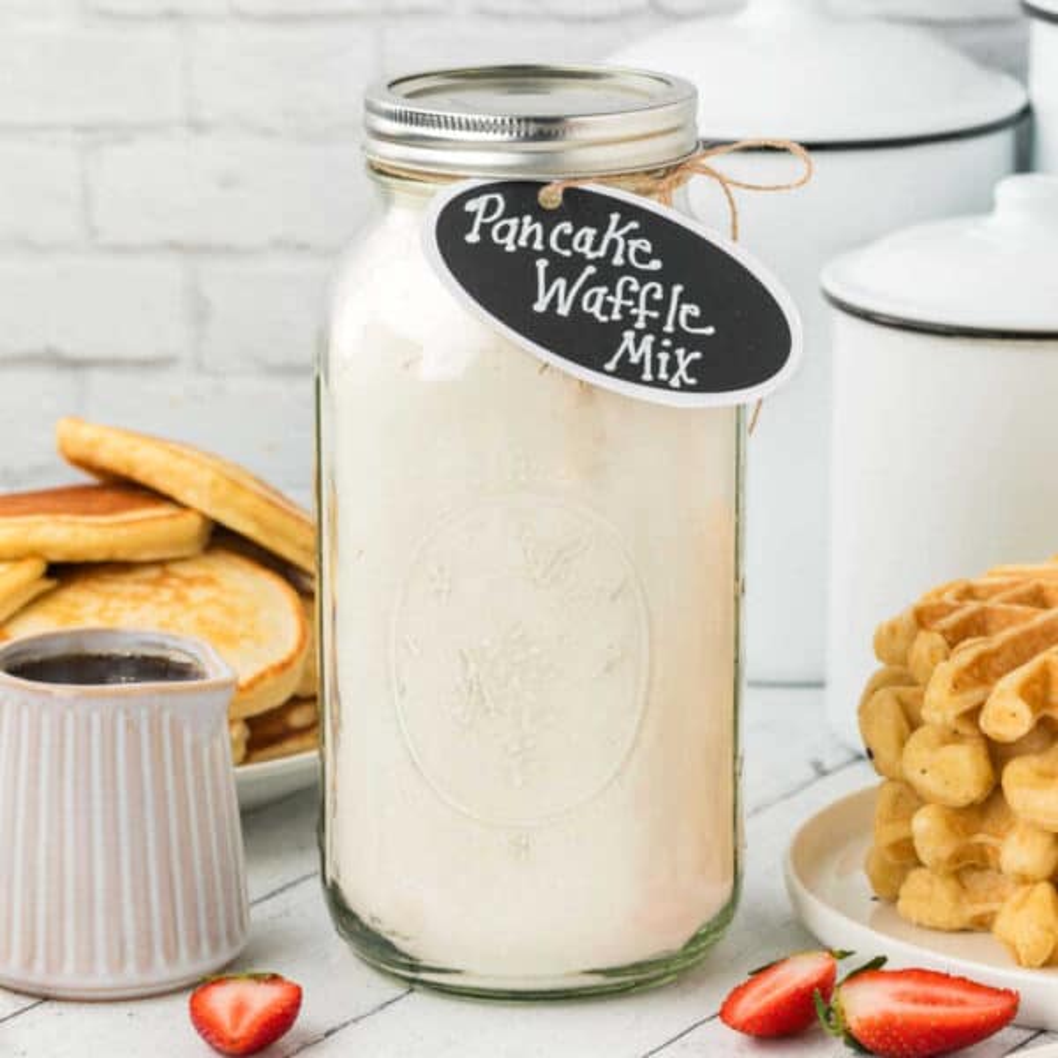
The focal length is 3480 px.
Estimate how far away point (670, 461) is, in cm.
93.4
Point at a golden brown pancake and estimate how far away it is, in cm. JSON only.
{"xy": [194, 484], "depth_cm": 110.5}
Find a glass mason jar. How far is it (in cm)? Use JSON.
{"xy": [522, 589], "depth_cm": 92.8}
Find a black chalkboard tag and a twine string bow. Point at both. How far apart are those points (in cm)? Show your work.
Black chalkboard tag: at (618, 290), depth: about 91.9 cm
Twine string bow: at (713, 173), depth: about 94.2 cm
Offset in the image plane: about 4.2 cm
Depth offset = 94.2 - 91.9 = 2.3 cm
Distance = sqrt(offset in the image plane^2 + depth offset^2) = sqrt(4.2^2 + 2.3^2) = 4.8 cm
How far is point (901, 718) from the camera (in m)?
0.999
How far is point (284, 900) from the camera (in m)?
1.052
